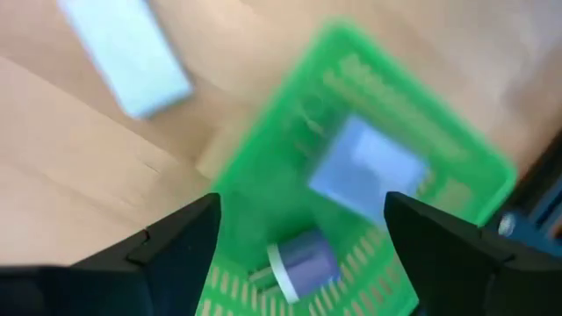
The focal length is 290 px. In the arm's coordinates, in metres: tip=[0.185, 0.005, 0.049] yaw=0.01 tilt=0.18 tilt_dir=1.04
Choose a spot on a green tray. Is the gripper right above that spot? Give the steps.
Green tray: pixel (264, 193)
Going straight down, the gripper lands at: (287, 165)
Offset right in the image ~ -0.014 m
Offset up in the image ~ -0.017 m
Image right, in the arm's axes = (cos(yaw), sin(yaw)) = (cos(0.01), sin(0.01)) = (1.000, 0.010)
Image up, in the arm's axes = (-sin(yaw), cos(yaw)) = (-0.010, 1.000)
Move = offset right * image right + offset up * image up = -0.014 * (1.000, 0.010) + (-0.017) * (-0.010, 1.000) = (-0.014, -0.017) m
New position = tip + move = (0.185, 0.005) + (-0.014, -0.017) = (0.171, -0.012) m
Length of the move = sqrt((-0.014)**2 + (-0.017)**2) = 0.022 m
Lined up (within 0.02 m)? 0.022 >= 0.02, so no
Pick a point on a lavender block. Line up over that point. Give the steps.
Lavender block: pixel (369, 167)
Going straight down, the gripper lands at: (287, 165)
Offset right in the image ~ 0.039 m
Offset up in the image ~ 0.005 m
Image right, in the arm's axes = (cos(yaw), sin(yaw)) = (cos(0.01), sin(0.01)) = (1.000, 0.010)
Image up, in the arm's axes = (-sin(yaw), cos(yaw)) = (-0.010, 1.000)
Move = offset right * image right + offset up * image up = 0.039 * (1.000, 0.010) + 0.005 * (-0.010, 1.000) = (0.039, 0.005) m
New position = tip + move = (0.185, 0.005) + (0.039, 0.005) = (0.224, 0.010) m
Length of the move = sqrt(0.039**2 + 0.005**2) = 0.039 m
Lined up before the move (within 0.02 m)? 0.039 >= 0.02, so no
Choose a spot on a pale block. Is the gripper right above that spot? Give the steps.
Pale block: pixel (127, 53)
Going straight down, the gripper lands at: (287, 165)
Offset right in the image ~ -0.080 m
Offset up in the image ~ 0.061 m
Image right, in the arm's axes = (cos(yaw), sin(yaw)) = (cos(0.01), sin(0.01)) = (1.000, 0.010)
Image up, in the arm's axes = (-sin(yaw), cos(yaw)) = (-0.010, 1.000)
Move = offset right * image right + offset up * image up = -0.080 * (1.000, 0.010) + 0.061 * (-0.010, 1.000) = (-0.081, 0.060) m
New position = tip + move = (0.185, 0.005) + (-0.081, 0.060) = (0.104, 0.065) m
Length of the move = sqrt((-0.081)**2 + 0.060**2) = 0.101 m
Lined up (within 0.02 m)? 0.101 >= 0.02, so no
